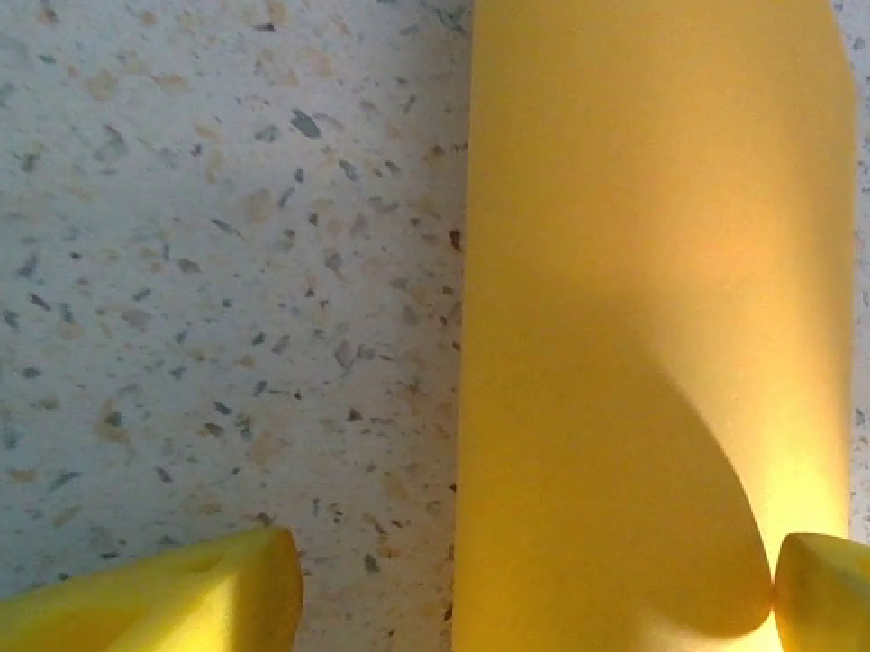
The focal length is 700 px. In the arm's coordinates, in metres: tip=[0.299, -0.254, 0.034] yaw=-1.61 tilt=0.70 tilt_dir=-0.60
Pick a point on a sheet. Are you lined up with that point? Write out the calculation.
Sheet: pixel (652, 316)
Going straight down, the gripper lands at: (535, 569)
Offset right in the picture ≈ 0.012 m
Offset up in the picture ≈ 0.033 m
Picture right, in the arm's axes = (cos(yaw), sin(yaw)) = (cos(-1.61), sin(-1.61)) = (-0.039, -0.999)
Picture up, in the arm's axes = (-sin(yaw), cos(yaw)) = (0.999, -0.039)
Move = offset right × picture right + offset up × picture up = 0.012 × (-0.039, -0.999) + 0.033 × (0.999, -0.039) = (0.032, -0.013) m
Target = tip + move = (0.299, -0.254) + (0.032, -0.013) = (0.331, -0.267) m
Length of the move = √(0.032² + (-0.013)²) = 0.035 m
Lined up (within 0.02 m)? 0.035 ≥ 0.02, so no
